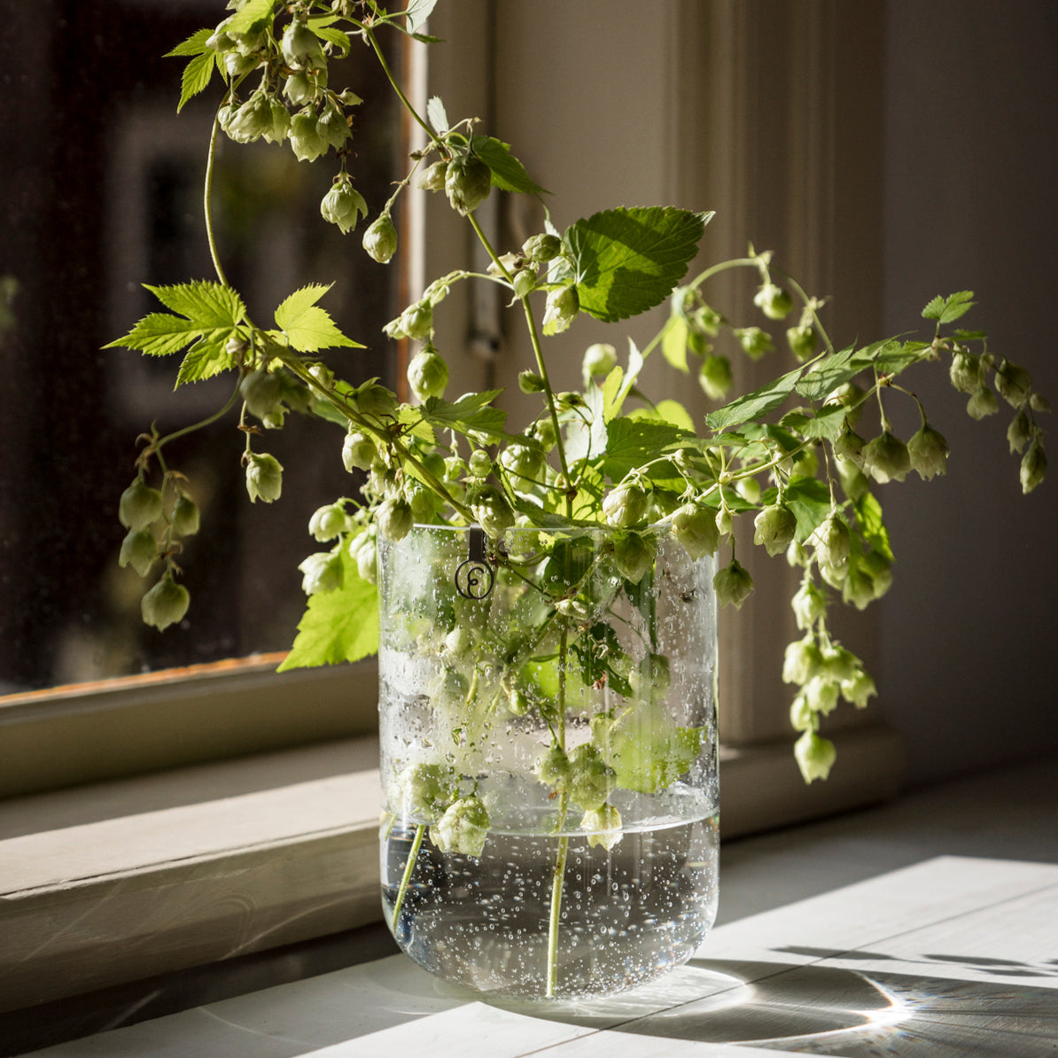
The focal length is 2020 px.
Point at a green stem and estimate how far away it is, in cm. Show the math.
Location: (206, 205)
Opposite edges: (213, 120), (221, 284)
Apparent size = sqrt((221 - 213)**2 + (284 - 120)**2) = 164 px
Real size ~ 7.0 cm
Depth = focal length * real size / apparent size = 2020 * 7.0 / 164 = 86.2 cm
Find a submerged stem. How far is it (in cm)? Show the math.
Location: (408, 873)
Opposite edges: (393, 934), (423, 823)
Apparent size = sqrt((423 - 393)**2 + (934 - 823)**2) = 115 px
Real size ~ 5.5 cm
Depth = focal length * real size / apparent size = 2020 * 5.5 / 115 = 96.6 cm
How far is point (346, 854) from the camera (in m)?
1.108
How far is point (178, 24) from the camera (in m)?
1.255
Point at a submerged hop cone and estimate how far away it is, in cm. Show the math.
Location: (462, 828)
Opposite edges: (440, 850), (484, 805)
Apparent size = sqrt((484 - 440)**2 + (850 - 805)**2) = 63 px
Real size ~ 2.8 cm
Depth = focal length * real size / apparent size = 2020 * 2.8 / 63 = 89.8 cm
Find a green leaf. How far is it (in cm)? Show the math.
Location: (632, 257)
Opposite edges: (577, 288), (711, 213)
Apparent size = sqrt((711 - 577)**2 + (288 - 213)**2) = 154 px
Real size ~ 7.0 cm
Depth = focal length * real size / apparent size = 2020 * 7.0 / 154 = 91.8 cm
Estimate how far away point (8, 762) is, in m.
1.157
